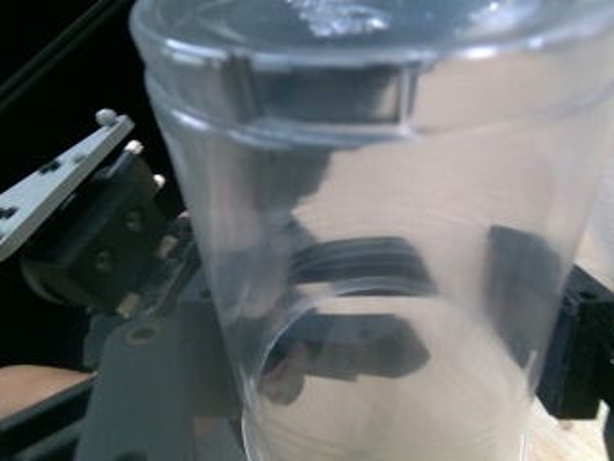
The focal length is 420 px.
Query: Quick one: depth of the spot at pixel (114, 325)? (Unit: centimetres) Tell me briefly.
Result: Approximately 16.3cm.
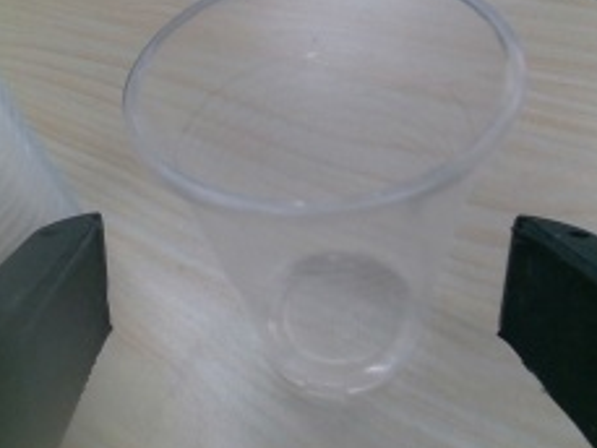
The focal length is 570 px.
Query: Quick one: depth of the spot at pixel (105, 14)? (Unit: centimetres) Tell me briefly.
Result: Approximately 30.4cm.
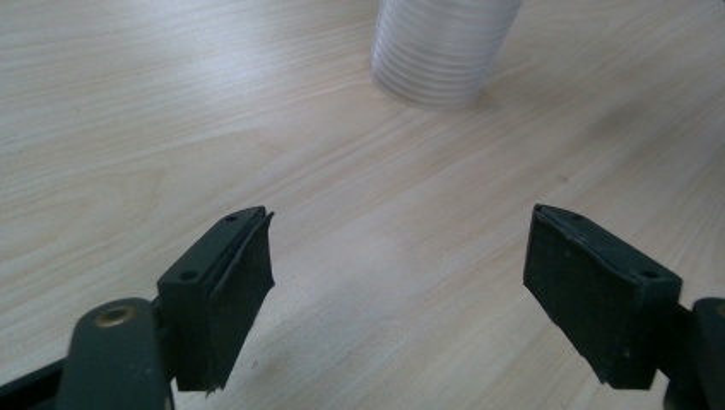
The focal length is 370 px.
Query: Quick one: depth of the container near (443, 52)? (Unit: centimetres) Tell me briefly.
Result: Approximately 18.7cm.
